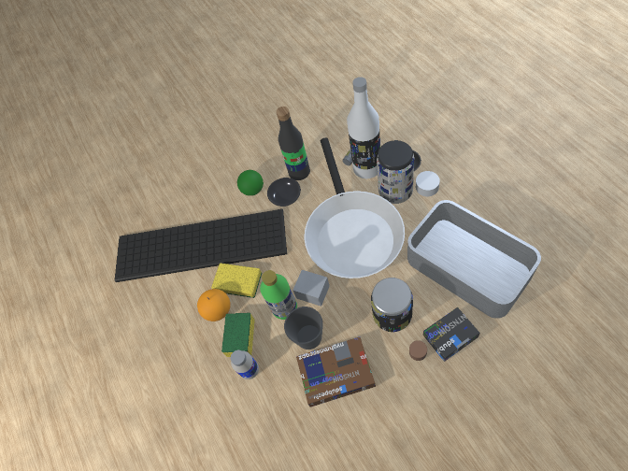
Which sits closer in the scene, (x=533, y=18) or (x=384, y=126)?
(x=384, y=126)

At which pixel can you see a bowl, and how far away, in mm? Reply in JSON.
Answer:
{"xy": [283, 192], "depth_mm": 1350}

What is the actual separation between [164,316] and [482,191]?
837 millimetres

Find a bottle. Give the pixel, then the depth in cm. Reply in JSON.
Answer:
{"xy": [244, 364], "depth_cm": 105.4}

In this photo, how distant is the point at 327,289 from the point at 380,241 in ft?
0.58

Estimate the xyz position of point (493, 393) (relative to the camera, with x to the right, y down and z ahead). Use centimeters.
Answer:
(36.6, 32.2, 102.4)

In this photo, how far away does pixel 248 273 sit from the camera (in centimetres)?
121.9

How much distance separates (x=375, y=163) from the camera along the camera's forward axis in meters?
1.29

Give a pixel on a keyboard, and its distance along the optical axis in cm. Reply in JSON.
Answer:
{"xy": [201, 245], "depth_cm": 128.7}

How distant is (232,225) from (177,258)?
0.16 m

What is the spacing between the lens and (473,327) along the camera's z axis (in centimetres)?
106.8

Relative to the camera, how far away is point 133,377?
115.7 cm

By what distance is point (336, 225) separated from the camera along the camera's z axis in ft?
4.18

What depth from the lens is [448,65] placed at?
1.50 m

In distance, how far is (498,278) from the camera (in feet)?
3.75

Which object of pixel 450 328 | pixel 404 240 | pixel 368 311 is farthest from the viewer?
pixel 404 240

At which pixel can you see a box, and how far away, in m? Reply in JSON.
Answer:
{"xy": [335, 372], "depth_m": 1.062}

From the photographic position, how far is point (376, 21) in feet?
5.40

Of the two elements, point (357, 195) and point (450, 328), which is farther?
point (357, 195)

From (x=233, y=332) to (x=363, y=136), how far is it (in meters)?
0.54

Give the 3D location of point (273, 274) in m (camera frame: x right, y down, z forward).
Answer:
(-0.083, 0.080, 1.048)
